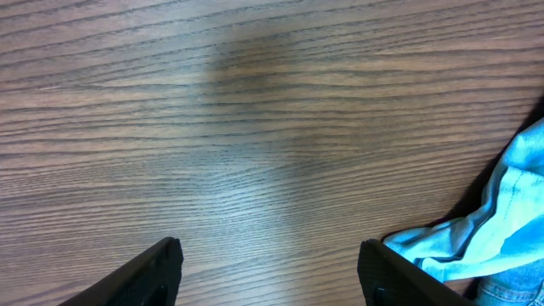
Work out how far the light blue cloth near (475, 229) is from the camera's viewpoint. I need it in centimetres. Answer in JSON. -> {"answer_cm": 21.0}
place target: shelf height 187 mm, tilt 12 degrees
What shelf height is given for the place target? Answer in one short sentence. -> The shelf height is 187 mm.
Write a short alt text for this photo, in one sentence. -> Two dark gripper fingers reach over a wooden surface with some blue fabric at the right.
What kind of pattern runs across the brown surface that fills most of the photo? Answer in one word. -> Woodgrain
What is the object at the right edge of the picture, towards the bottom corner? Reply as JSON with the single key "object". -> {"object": "blue cloth"}
